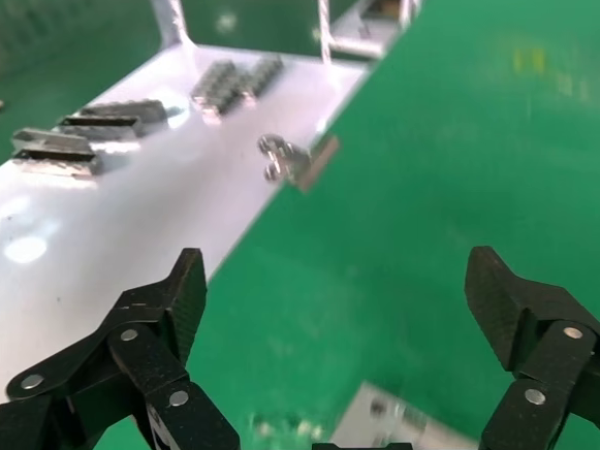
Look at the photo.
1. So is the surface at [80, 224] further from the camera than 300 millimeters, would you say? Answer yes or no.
Yes
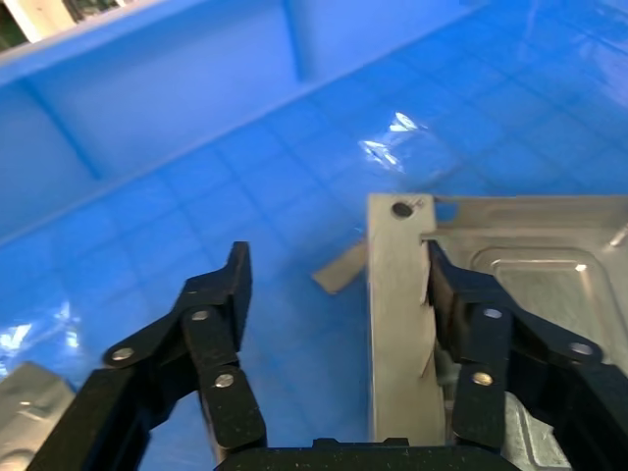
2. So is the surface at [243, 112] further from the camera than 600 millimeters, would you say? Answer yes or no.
No
